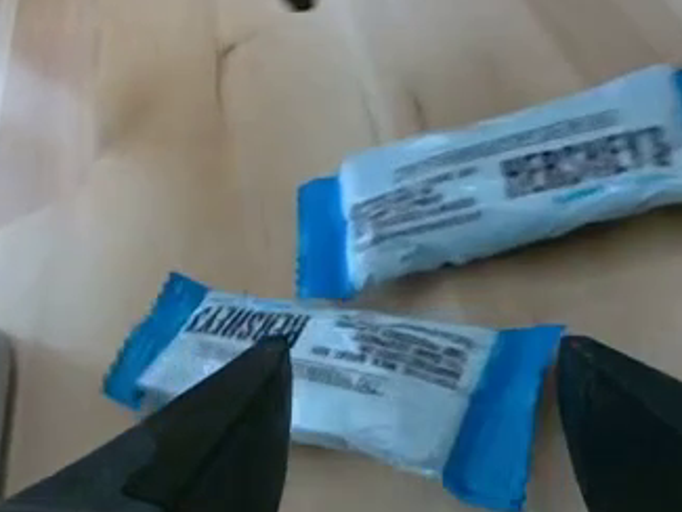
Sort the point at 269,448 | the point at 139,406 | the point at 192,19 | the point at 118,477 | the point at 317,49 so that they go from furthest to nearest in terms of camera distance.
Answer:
the point at 192,19
the point at 317,49
the point at 139,406
the point at 269,448
the point at 118,477

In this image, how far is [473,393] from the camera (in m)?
0.111

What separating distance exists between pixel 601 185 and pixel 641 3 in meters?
0.066

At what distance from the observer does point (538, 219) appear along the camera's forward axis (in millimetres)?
125

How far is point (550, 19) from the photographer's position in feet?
0.552

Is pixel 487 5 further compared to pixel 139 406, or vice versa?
pixel 487 5

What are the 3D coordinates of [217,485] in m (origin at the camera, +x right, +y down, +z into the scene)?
(-0.013, 0.024, 0.070)

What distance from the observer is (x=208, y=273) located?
0.169 meters

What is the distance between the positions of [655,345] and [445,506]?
46mm

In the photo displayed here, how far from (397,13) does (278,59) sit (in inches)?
1.50

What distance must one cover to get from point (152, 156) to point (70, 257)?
0.037 m

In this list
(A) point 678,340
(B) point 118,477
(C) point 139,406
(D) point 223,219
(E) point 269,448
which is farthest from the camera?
(D) point 223,219

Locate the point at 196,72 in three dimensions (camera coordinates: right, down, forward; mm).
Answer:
(-46, -58, 217)

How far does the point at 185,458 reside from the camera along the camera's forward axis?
0.067 meters

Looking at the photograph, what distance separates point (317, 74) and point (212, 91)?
0.036 meters

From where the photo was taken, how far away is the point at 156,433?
2.86 inches

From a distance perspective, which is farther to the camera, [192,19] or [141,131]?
[192,19]

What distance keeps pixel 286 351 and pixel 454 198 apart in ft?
0.159

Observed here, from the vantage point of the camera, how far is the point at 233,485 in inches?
2.99

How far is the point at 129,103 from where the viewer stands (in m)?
0.223

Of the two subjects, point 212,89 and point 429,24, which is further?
point 212,89

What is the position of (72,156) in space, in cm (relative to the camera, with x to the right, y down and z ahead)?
(-8.6, -3.2, 22.0)

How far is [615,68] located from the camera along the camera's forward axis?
0.152 m
